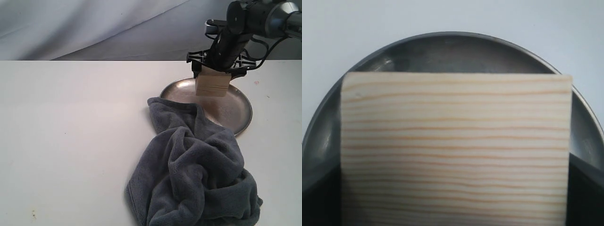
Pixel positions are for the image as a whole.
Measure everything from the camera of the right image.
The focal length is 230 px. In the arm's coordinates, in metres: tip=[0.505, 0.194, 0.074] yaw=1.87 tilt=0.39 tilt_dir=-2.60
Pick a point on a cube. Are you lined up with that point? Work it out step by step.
Cube: pixel (455, 146)
Spot straight below the gripper: (455, 168)
Offset right in the picture ≈ 0.003 m
Offset up in the picture ≈ 0.019 m
Picture right, in the arm's axes = (cos(yaw), sin(yaw)) = (cos(1.87), sin(1.87)) = (-0.295, 0.956)
Picture up, in the arm's axes = (-sin(yaw), cos(yaw)) = (-0.956, -0.295)
Move = offset right × picture right + offset up × picture up = 0.003 × (-0.295, 0.956) + 0.019 × (-0.956, -0.295) = (-0.019, -0.003) m
Target = tip + move = (0.505, 0.194) + (-0.019, -0.003) = (0.486, 0.191) m
Distance to move = √((-0.019)² + (-0.003)²) = 0.019 m
Lined up (within 0.02 m)? 0.019 < 0.02, so yes
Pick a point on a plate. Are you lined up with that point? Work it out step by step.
Plate: pixel (443, 49)
Spot straight below the gripper: (455, 168)
Offset right in the picture ≈ -0.017 m
Offset up in the picture ≈ 0.084 m
Picture right, in the arm's axes = (cos(yaw), sin(yaw)) = (cos(1.87), sin(1.87)) = (-0.295, 0.956)
Picture up, in the arm's axes = (-sin(yaw), cos(yaw)) = (-0.956, -0.295)
Move = offset right × picture right + offset up × picture up = -0.017 × (-0.295, 0.956) + 0.084 × (-0.956, -0.295) = (-0.075, -0.041) m
Target = tip + move = (0.505, 0.194) + (-0.075, -0.041) = (0.430, 0.153) m
Distance to move = √((-0.075)² + (-0.041)²) = 0.085 m
Lined up (within 0.02 m)? 0.085 ≥ 0.02, so no
